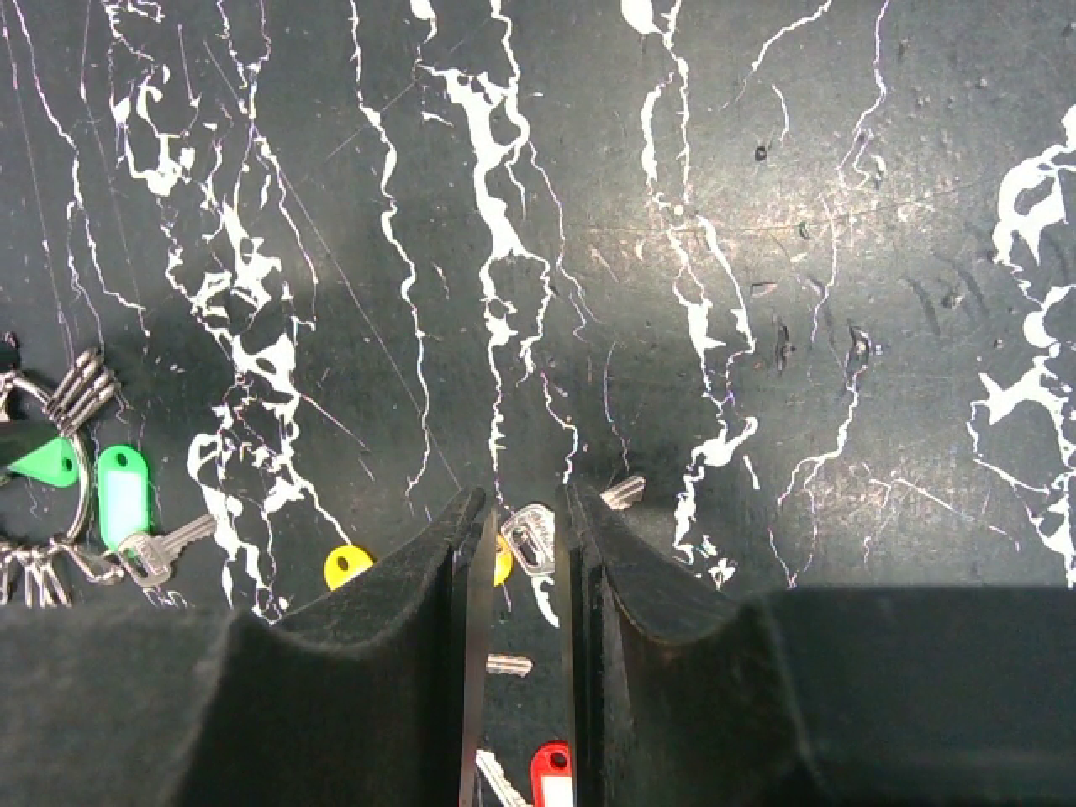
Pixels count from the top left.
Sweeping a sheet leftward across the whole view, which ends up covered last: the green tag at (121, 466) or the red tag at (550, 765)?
The green tag.
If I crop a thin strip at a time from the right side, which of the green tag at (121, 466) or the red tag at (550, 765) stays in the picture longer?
The green tag.
